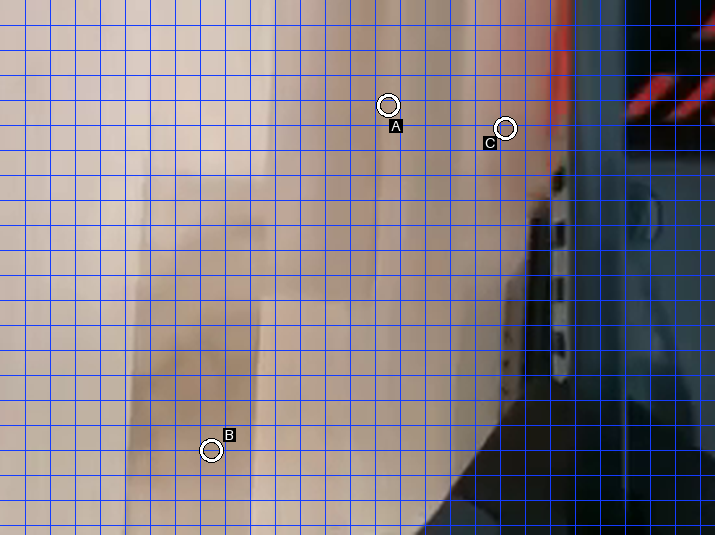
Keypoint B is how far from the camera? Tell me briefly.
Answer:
The camera is 34.5 cm from keypoint B.
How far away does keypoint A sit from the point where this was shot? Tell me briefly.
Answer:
Its depth is about 36.6 cm.
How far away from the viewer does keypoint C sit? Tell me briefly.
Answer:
37.4 cm, roughly.
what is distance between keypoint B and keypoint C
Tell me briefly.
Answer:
About 18.3 cm apart.
